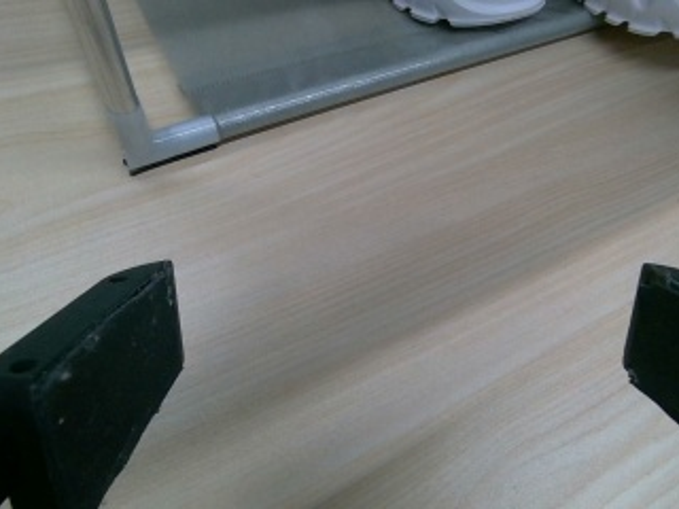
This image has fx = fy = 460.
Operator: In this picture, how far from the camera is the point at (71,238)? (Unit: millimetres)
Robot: 165 mm
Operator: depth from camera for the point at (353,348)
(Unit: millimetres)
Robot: 153 mm
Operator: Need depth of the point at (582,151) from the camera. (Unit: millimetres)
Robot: 208 mm
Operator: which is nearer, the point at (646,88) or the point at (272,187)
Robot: The point at (272,187)
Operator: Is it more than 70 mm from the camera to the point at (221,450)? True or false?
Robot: True
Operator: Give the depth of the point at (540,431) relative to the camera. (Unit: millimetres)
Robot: 144 mm
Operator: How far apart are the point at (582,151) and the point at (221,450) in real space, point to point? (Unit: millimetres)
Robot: 195 mm
